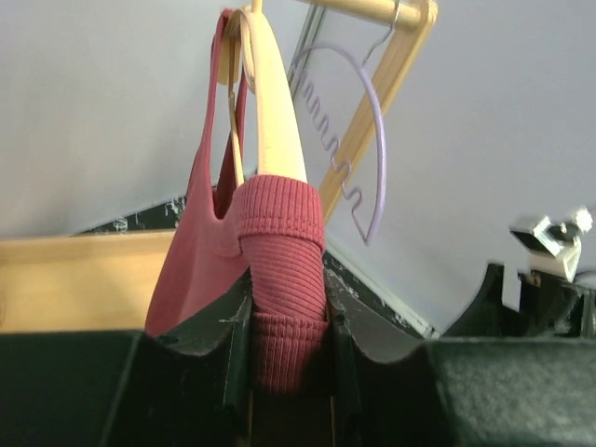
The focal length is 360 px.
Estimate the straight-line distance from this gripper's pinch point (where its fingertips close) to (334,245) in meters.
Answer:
0.84

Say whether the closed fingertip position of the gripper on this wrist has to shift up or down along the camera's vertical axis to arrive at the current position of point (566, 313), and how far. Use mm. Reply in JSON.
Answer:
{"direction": "down", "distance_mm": 63}

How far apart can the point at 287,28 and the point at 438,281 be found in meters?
0.68

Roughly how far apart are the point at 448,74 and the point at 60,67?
0.66 metres

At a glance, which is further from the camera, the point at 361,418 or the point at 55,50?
the point at 55,50

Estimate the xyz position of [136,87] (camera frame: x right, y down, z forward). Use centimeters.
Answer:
(-27.8, -23.8, 61.3)

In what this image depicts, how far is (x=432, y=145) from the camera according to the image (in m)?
0.77

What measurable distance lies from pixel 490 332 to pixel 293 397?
41.6cm

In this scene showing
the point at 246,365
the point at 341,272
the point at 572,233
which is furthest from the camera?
the point at 341,272

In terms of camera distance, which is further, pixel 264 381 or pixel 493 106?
pixel 493 106

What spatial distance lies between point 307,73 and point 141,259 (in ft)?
1.92

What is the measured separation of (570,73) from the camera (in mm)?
591

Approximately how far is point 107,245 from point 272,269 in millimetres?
685

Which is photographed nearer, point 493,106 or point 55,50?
point 55,50

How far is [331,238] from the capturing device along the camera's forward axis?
1002mm

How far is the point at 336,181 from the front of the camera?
24.83 inches

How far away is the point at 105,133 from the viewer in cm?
62.9

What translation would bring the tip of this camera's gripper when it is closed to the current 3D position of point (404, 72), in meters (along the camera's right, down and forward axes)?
(0.145, -0.229, 0.340)

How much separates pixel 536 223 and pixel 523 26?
1.407 ft

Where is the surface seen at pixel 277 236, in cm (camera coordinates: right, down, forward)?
(-0.6, 0.3, 11.0)

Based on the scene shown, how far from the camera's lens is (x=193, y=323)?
87mm

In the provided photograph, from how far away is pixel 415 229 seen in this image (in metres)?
0.87

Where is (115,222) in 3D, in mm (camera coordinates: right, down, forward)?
(-398, -10, 779)

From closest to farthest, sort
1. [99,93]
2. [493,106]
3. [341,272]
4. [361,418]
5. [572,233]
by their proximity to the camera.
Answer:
[361,418]
[572,233]
[99,93]
[493,106]
[341,272]

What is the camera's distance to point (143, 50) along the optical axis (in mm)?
580

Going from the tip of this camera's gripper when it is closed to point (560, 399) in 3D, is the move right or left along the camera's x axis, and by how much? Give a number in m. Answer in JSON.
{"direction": "right", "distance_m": 0.024}

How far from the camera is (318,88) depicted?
0.89 m
